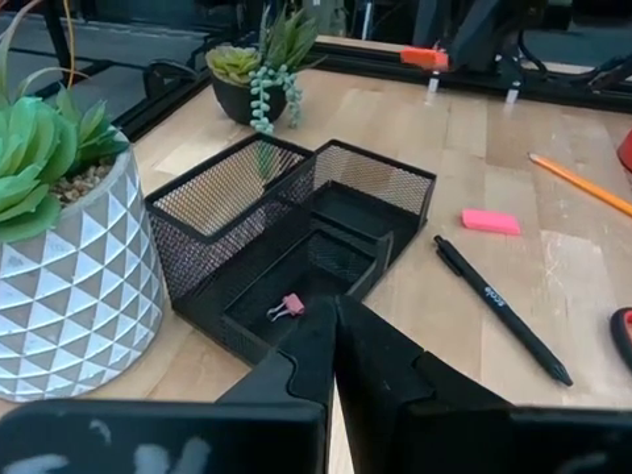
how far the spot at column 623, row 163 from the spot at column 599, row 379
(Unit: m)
Approx. 0.310 meters
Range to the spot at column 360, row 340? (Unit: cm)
Approx. 7.8 centimeters
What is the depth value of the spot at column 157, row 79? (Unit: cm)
Approx. 57.5 centimeters
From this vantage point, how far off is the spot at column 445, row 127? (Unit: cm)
Approx. 54.1 centimeters
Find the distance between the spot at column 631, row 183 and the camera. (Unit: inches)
Approx. 18.1 inches
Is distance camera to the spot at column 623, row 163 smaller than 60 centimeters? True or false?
True
